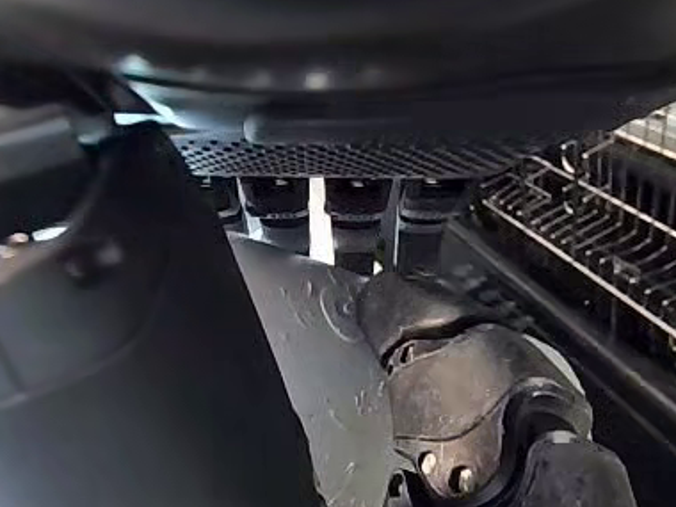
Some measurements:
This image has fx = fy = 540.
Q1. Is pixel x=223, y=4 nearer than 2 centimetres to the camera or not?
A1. No.

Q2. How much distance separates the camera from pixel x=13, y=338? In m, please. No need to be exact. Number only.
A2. 0.05

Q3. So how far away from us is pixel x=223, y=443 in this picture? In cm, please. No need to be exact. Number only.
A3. 6

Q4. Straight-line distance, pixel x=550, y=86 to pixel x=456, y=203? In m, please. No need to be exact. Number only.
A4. 0.07

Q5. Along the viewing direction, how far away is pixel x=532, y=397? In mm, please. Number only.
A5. 105

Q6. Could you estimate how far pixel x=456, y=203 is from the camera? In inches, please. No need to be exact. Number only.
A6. 5

